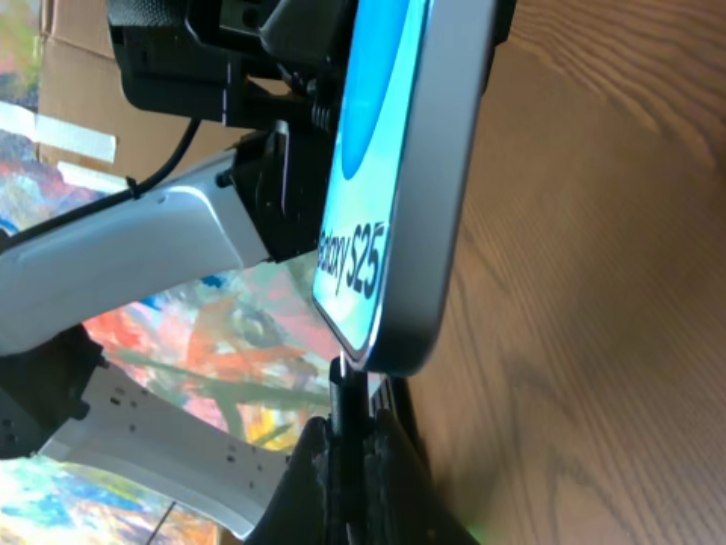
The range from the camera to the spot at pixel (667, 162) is 0.350 m.
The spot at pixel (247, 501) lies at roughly 0.379 m from the camera.
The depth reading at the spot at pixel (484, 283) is 0.525 m.
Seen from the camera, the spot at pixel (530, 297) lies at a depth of 0.449 m.
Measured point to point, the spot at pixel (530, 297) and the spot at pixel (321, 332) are 0.694 m apart.
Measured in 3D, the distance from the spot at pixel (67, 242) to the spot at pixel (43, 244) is 0.014 m.
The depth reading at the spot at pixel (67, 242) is 0.257 m.
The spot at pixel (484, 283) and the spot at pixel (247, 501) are 0.311 m apart.
